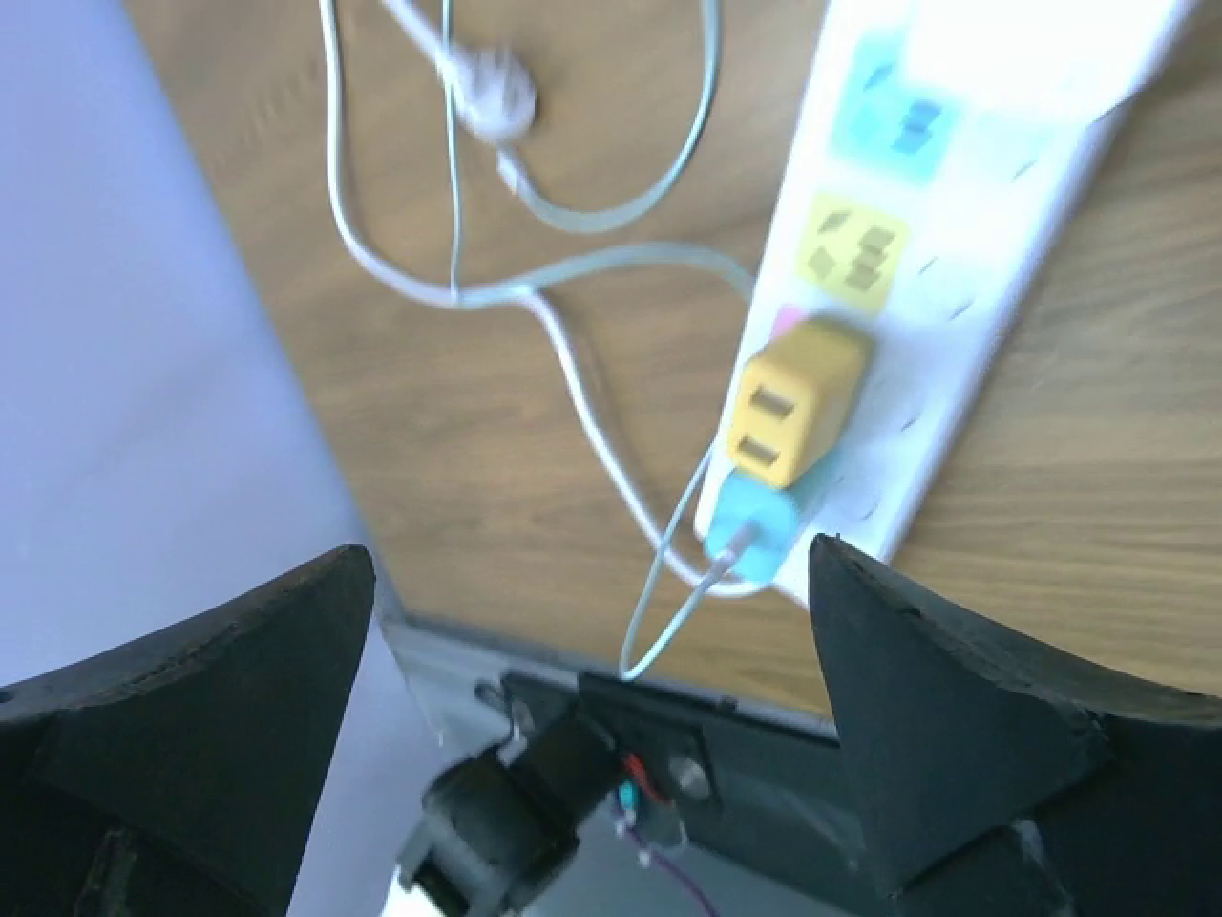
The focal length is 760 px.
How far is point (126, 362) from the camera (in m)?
0.572
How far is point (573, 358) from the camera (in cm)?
35.9
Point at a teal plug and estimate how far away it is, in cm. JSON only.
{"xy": [778, 514], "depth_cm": 23.1}
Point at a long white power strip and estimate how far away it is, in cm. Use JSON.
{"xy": [957, 125], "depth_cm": 19.2}
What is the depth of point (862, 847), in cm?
38.0
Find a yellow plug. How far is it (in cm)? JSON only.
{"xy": [799, 383], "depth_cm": 20.6}
